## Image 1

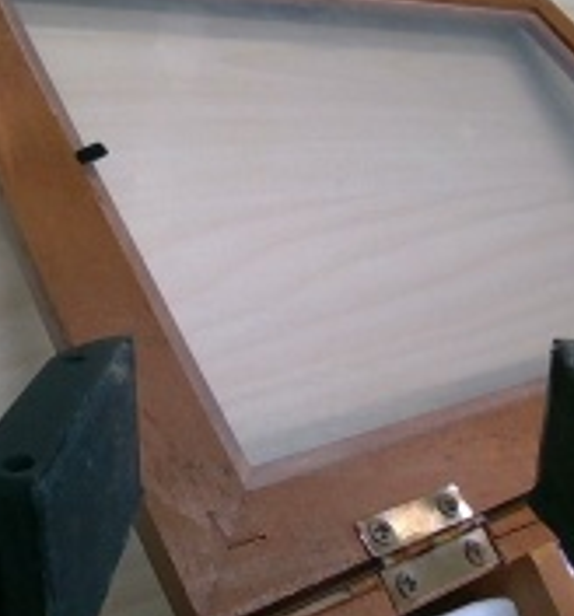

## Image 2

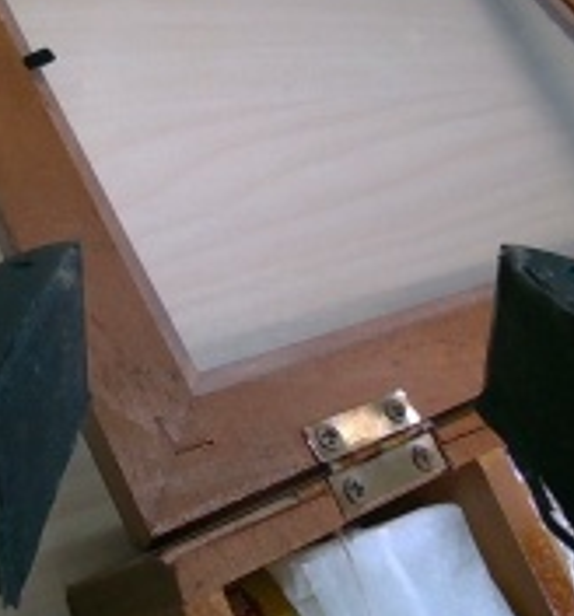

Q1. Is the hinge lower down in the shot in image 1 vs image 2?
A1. Yes

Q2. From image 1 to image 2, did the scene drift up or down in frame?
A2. Up

